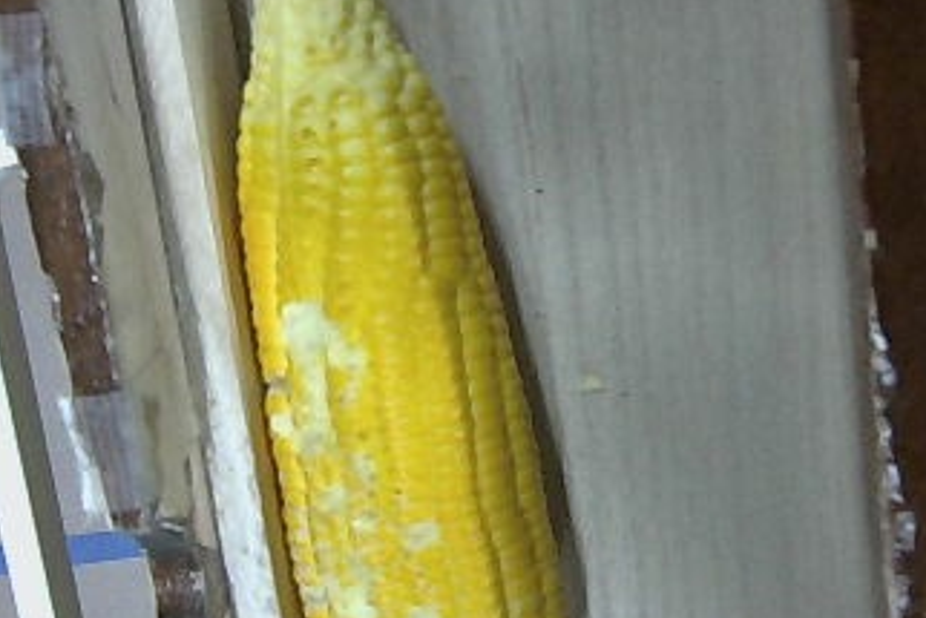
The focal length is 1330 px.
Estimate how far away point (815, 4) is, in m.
0.288
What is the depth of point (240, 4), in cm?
27.6
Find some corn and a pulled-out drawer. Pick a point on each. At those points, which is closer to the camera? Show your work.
Corn: pixel (409, 507), depth ≈ 25.7 cm
Pulled-out drawer: pixel (697, 102), depth ≈ 29.2 cm
Depths: 25.7 < 29.2
Answer: corn
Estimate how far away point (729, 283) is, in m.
0.301
